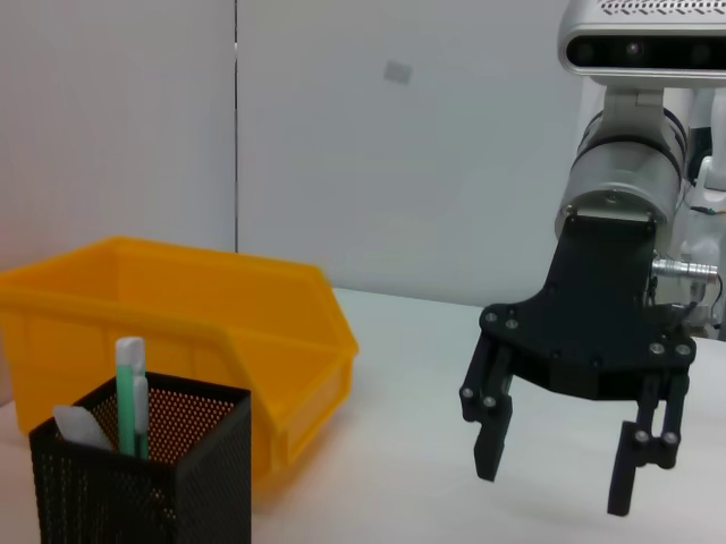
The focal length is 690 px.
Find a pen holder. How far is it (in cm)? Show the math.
Pixel: (142, 477)
Endpoints: (32, 458), (251, 458)
Span in pixels = 251 − 32 = 219 px
Physical span ≈ 9.8 cm
Depth = focal length × physical span / span in pixels = 690 × 9.8 / 219 = 30.9 cm
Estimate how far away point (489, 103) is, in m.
0.78
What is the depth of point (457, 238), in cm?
82.6
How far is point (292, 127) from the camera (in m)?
0.84
